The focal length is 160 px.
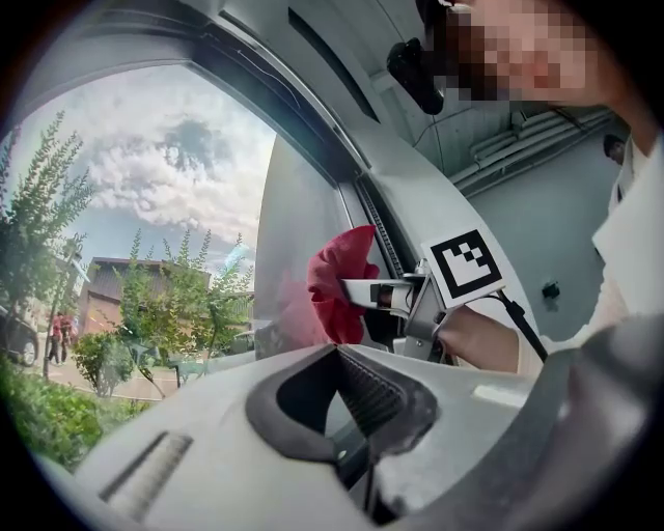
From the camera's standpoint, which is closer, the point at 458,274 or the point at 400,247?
the point at 458,274

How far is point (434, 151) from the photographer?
1402 mm

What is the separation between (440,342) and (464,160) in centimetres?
257.0

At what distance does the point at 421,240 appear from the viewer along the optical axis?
1.344 ft

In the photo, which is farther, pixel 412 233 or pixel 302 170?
pixel 302 170

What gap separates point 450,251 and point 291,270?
677mm

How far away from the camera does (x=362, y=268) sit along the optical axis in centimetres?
20.5

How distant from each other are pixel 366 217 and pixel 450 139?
1966 millimetres

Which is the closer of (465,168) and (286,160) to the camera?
(286,160)

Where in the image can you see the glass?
[157, 229]

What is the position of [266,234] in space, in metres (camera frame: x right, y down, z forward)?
(-0.478, -0.215, 1.057)

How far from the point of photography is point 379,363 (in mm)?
76

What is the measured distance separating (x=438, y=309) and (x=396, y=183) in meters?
0.537

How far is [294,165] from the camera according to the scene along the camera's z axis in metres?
1.162

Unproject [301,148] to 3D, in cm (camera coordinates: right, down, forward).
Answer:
(-10.6, -38.9, 44.7)

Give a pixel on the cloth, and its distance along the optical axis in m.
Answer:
(328, 269), 0.196 m

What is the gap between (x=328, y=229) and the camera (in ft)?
2.038

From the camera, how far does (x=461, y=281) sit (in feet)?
0.368

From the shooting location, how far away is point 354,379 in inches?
3.27
